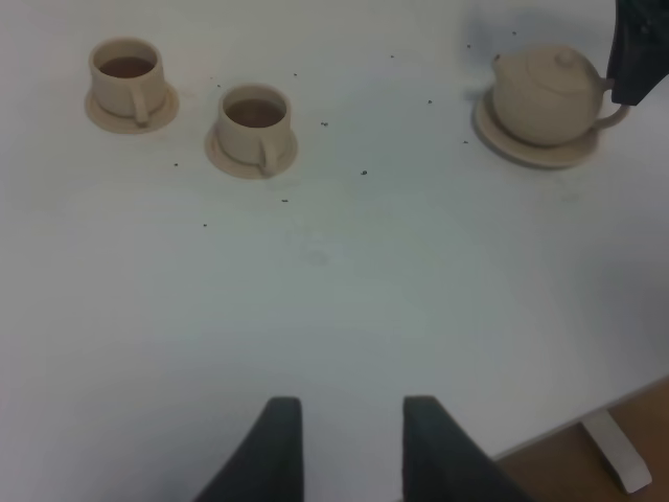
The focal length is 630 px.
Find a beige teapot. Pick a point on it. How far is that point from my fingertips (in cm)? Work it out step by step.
Where the fingertips would meet: pixel (357, 409), depth ~ 12.4 cm
Beige teapot: pixel (549, 91), depth ~ 47.9 cm
Ahead = object depth - fingertip depth = 47.9 - 12.4 = 35.5 cm
Right of the fingertips ~ 15.3 cm
Down from the fingertips ~ -15.3 cm
Total distance = sqrt(ahead**2 + right**2 + down**2) = sqrt(35.5**2 + 15.3**2 + (-15.3)**2) = 41.6 cm
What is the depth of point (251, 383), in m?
0.369
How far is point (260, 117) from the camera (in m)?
0.488
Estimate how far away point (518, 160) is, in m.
0.520
